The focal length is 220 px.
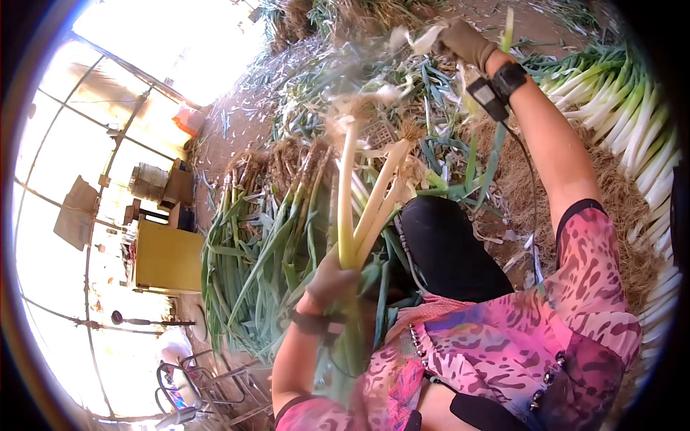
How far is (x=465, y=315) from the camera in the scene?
0.326 m

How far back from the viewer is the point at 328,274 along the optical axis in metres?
0.375

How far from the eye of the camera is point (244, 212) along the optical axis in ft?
3.201

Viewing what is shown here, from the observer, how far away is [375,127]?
2.854 feet

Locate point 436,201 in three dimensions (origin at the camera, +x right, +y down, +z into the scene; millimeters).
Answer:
(224, -41, 543)

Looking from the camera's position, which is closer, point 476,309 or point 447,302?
point 476,309

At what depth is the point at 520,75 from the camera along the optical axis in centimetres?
18.0

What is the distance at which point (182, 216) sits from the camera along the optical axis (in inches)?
84.07

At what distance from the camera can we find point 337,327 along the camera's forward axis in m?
0.370

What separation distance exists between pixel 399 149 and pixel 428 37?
233 mm

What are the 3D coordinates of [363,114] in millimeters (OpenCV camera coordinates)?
(75, -567, 1128)

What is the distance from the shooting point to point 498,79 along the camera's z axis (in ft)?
0.684

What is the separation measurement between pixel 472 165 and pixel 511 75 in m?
0.373

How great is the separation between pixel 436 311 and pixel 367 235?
22.7 centimetres

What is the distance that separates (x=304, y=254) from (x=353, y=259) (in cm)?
38.7

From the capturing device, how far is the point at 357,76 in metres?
1.289

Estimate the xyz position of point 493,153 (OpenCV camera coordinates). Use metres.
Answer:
(0.417, -0.187, 0.526)

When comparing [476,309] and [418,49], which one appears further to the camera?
[476,309]

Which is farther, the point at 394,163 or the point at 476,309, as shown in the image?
the point at 394,163

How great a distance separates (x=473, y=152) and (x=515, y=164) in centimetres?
38.2

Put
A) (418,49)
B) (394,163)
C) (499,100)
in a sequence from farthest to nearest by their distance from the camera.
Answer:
(394,163), (418,49), (499,100)

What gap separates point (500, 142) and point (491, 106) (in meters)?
0.341

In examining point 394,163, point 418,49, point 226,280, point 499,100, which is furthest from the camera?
point 226,280
